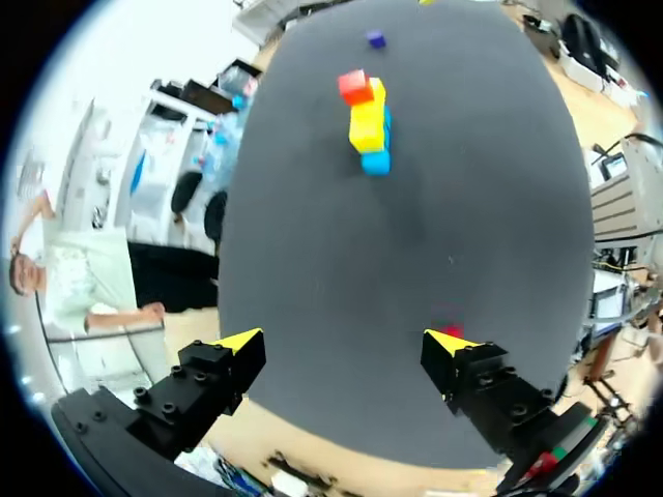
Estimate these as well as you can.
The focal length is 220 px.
Less than 10 centimeters from the camera: is that where the surface at (317,412) is? True or false?
Answer:
False.
What depth would a depth sensor at the camera report for the surface at (172,158) in centimeters?
Answer:
101.9 centimeters.
How far is the surface at (181,157) from me, looking through this camera in centimeters?
Answer:
106.1 centimeters.
What distance separates the surface at (434,118) from the camera in centimeters?
Answer:
25.3 centimeters.
